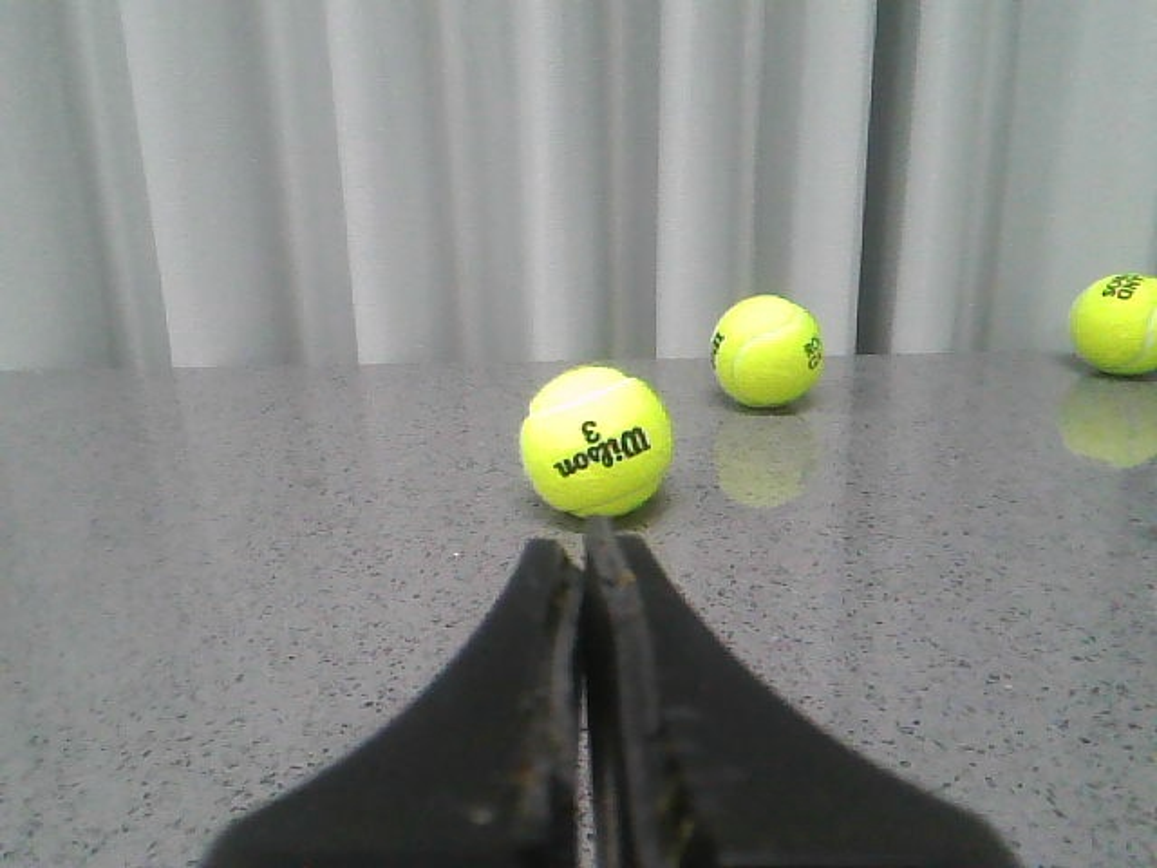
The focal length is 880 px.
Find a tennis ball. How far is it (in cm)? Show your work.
Pixel: (595, 443)
Opposite edges: (519, 442), (673, 442)
Size in pixels = 673 - 519 = 154 px
Real size ≈ 6.8 cm
Depth = focal length * real size / size in pixels = 880 * 6.8 / 154 = 38.9 cm
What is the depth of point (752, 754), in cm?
6.5
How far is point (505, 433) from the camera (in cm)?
52.1
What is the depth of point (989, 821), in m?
0.227
